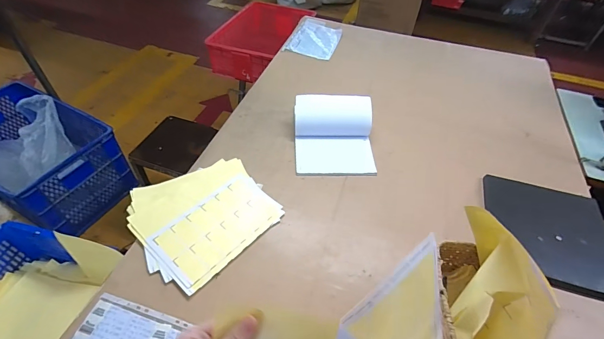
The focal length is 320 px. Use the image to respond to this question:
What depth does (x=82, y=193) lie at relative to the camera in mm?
1438

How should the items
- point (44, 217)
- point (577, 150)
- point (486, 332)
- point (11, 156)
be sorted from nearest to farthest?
point (486, 332) → point (577, 150) → point (44, 217) → point (11, 156)

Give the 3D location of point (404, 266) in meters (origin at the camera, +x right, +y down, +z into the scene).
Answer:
(0.111, 0.105, 0.349)

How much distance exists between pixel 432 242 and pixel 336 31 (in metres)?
1.325

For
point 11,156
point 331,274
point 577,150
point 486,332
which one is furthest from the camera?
point 11,156

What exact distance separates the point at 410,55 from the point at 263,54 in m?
0.650

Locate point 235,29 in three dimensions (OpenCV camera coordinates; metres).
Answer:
(-0.341, -0.719, 1.653)

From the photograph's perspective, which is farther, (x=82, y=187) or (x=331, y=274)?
(x=82, y=187)

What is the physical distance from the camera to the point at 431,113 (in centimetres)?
118.0

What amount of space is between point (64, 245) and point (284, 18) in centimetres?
152.1

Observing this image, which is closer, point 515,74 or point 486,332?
point 486,332

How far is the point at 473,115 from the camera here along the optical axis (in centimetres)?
118.5

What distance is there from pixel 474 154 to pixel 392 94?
1.224 ft

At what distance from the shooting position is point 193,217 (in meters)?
0.847

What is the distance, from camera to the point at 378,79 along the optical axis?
127.3 centimetres

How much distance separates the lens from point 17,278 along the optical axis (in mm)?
904

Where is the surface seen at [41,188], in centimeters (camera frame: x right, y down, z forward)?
(-101.2, 7.3, 125.3)

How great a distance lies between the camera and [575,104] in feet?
3.953

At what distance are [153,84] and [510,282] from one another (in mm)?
2261

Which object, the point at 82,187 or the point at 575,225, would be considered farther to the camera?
the point at 82,187

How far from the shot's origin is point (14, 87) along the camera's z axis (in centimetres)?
155.6

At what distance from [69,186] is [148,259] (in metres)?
0.873

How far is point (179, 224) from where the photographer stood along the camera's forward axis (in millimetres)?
829
